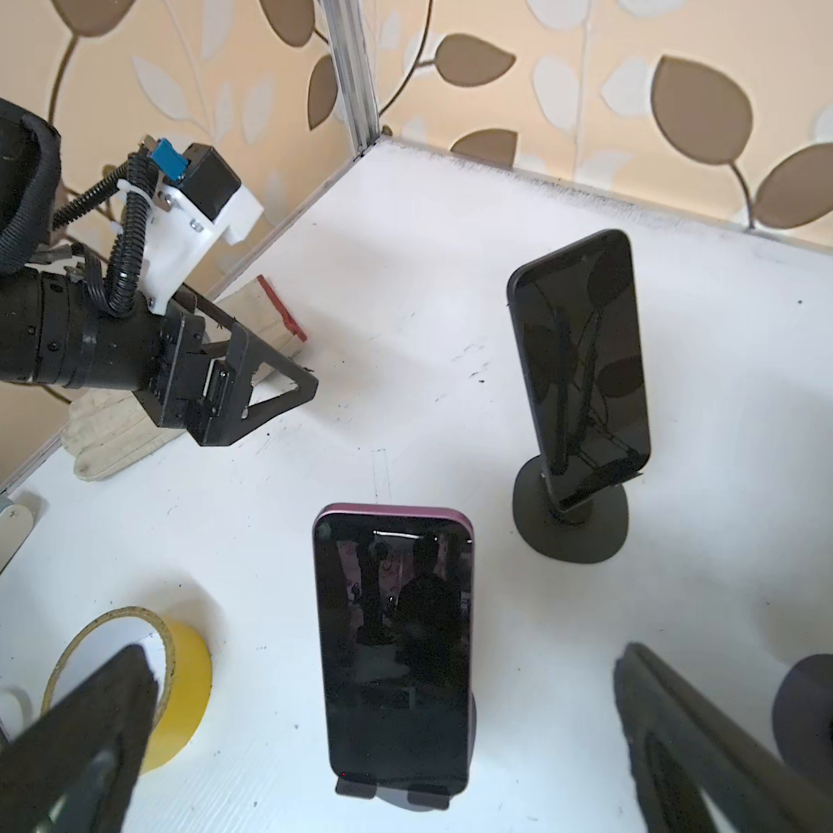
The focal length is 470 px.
To reach the phone stand at x=412, y=800, how far do I go left or right, up or down, forward or back? Report lengths in centimeters. -> Right by 1.7cm, down by 18.1cm and forward by 6.6cm.
For alignment with the grey stand at x=584, y=539, is a rightward move of the end effector required? Write 1 for yes and 0 for no. -> 1
Distance from the jaw tips to the grey stand at x=584, y=539 along the approach axis? Report lengths in centimeters. -> 20.1cm.
